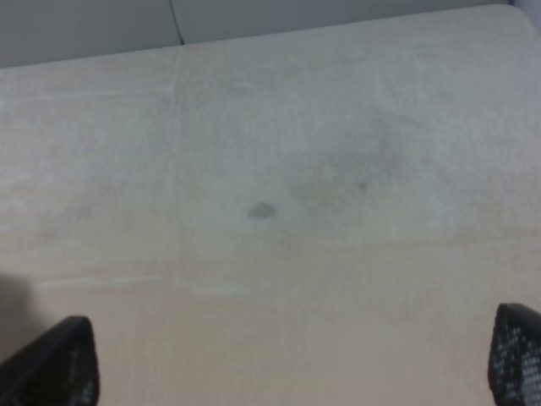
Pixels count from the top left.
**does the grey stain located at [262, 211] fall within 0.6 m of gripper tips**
Yes

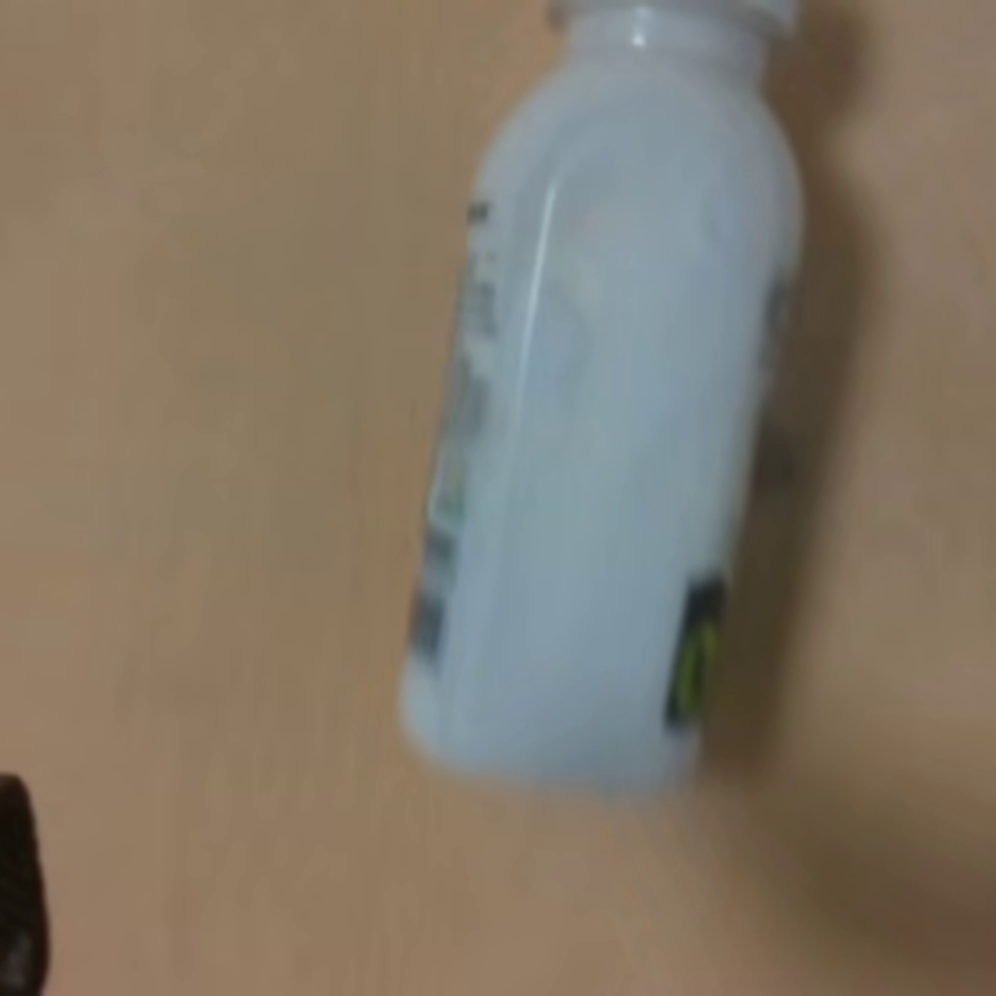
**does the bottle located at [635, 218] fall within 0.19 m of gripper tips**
Yes

